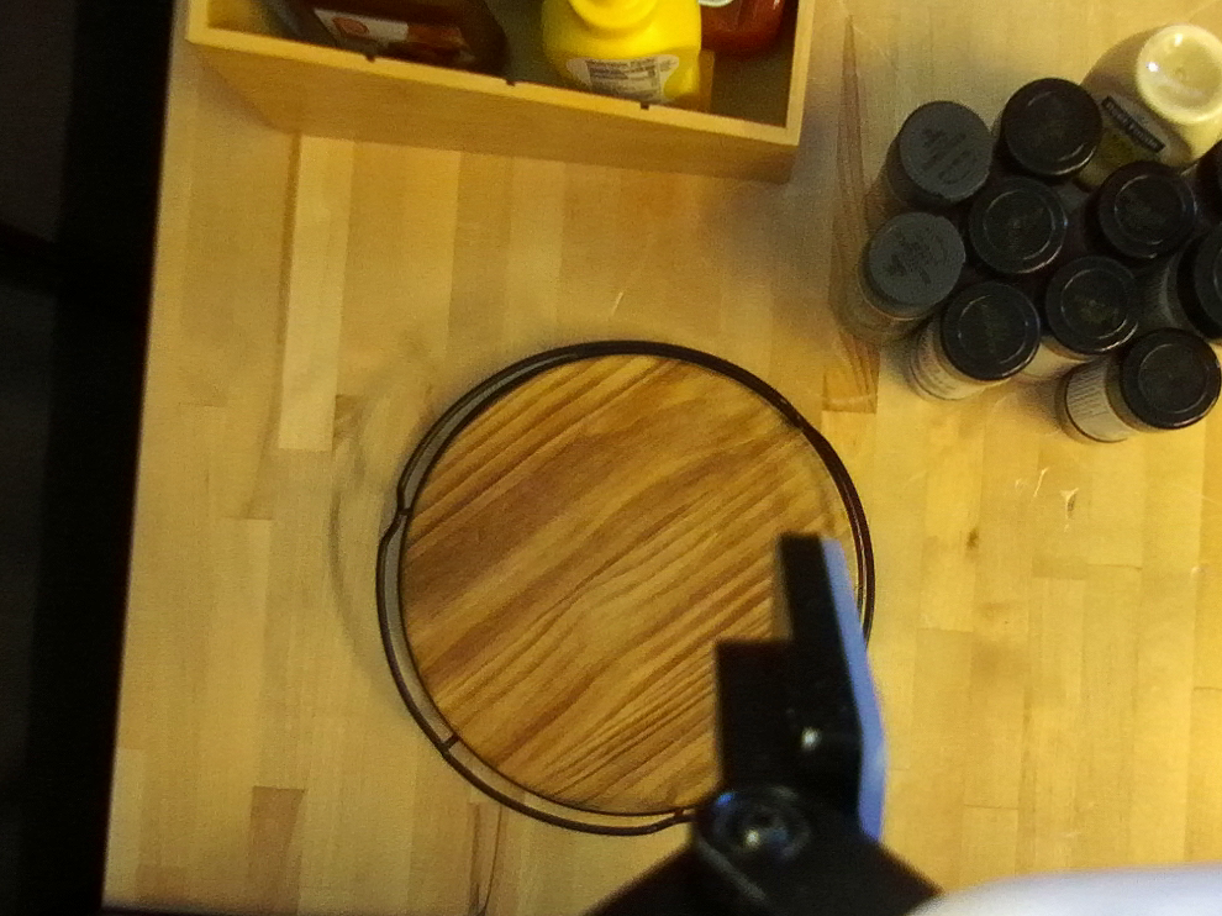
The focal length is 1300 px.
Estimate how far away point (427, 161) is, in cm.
68.0
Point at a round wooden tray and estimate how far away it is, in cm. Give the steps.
Location: (606, 484)
Edge pixels: (440, 750), (772, 390)
Apparent size = sqrt((772 - 440)^2 + (750 - 390)^2) = 490 px
Physical size ≈ 24.5 cm
Depth = focal length * physical size / apparent size = 1300 * 24.5 / 490 = 65.0 cm
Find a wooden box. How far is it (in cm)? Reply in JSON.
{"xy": [326, 91], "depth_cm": 60.6}
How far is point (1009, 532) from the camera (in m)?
0.668
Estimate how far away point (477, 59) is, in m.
0.627
